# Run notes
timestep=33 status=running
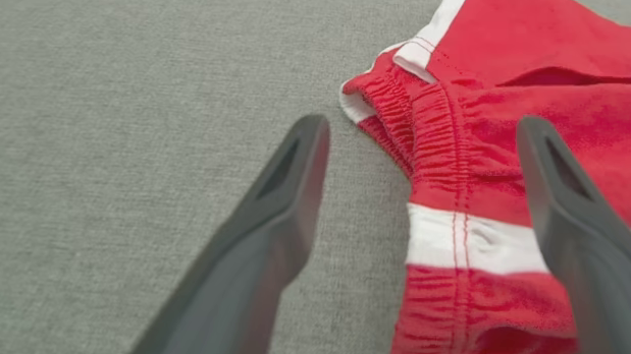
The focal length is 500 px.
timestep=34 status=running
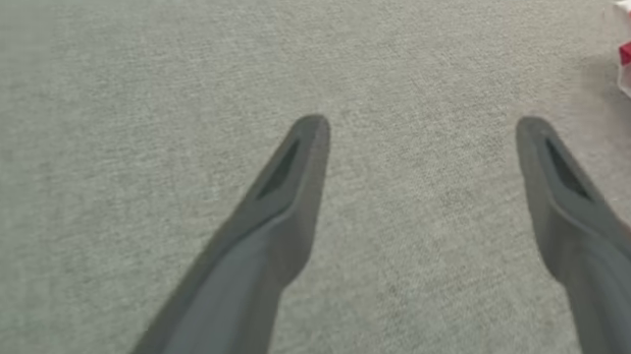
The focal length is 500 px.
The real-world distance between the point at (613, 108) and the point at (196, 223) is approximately 18 centimeters.
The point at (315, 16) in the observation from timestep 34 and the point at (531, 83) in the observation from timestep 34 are 11 centimeters apart.
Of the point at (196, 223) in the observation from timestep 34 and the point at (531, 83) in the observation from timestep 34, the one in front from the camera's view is the point at (196, 223) in the observation from timestep 34.
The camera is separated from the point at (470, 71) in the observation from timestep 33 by 21 centimeters.
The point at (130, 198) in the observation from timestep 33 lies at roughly 22 centimeters from the camera.
